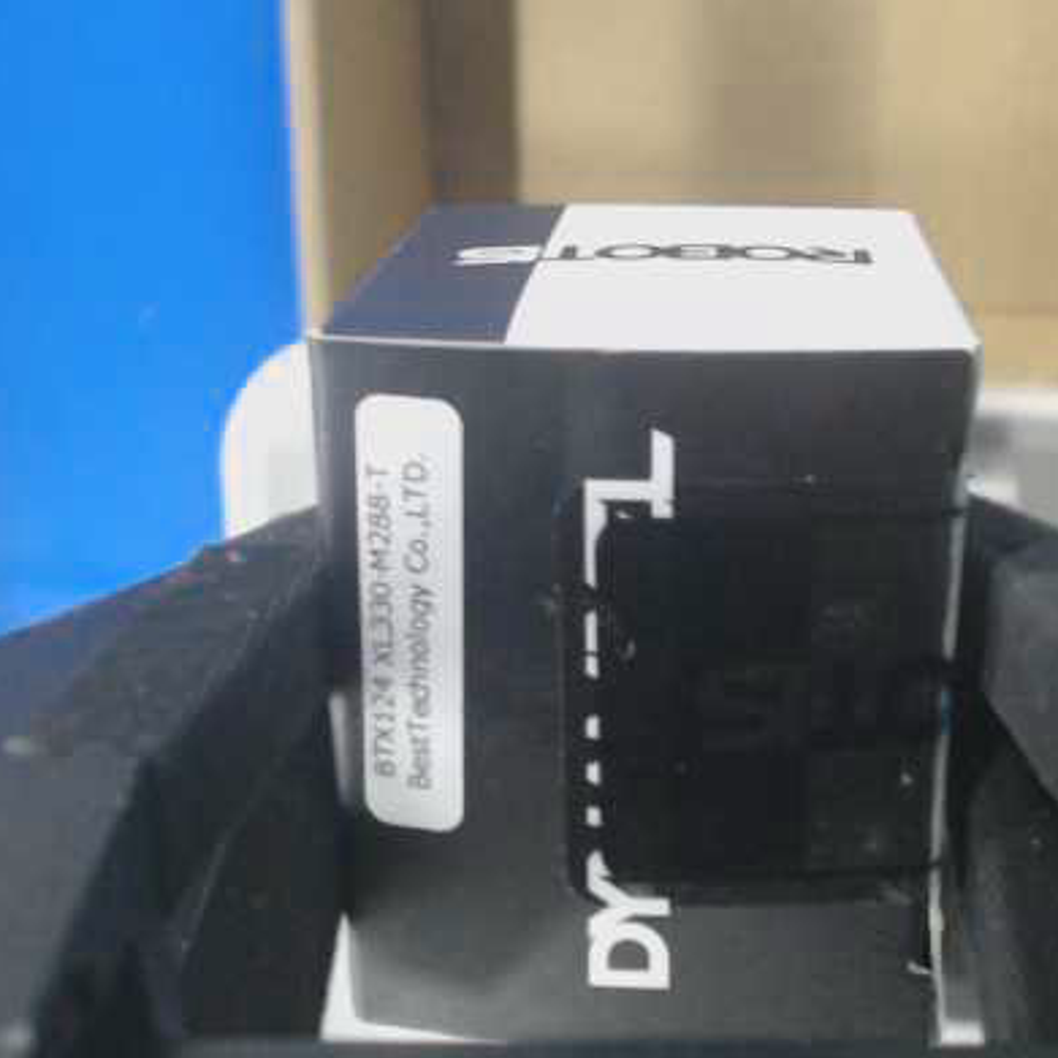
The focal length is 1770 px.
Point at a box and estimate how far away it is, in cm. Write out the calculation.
Location: (638, 448)
Edges: (332, 622), (950, 622)
Span in pixels = 950 - 332 = 618 px
True span ~ 4.5 cm
Depth = focal length * true span / span in pixels = 1770 * 4.5 / 618 = 12.9 cm
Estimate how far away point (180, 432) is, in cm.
44.9
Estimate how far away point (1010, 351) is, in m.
0.370
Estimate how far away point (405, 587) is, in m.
0.130
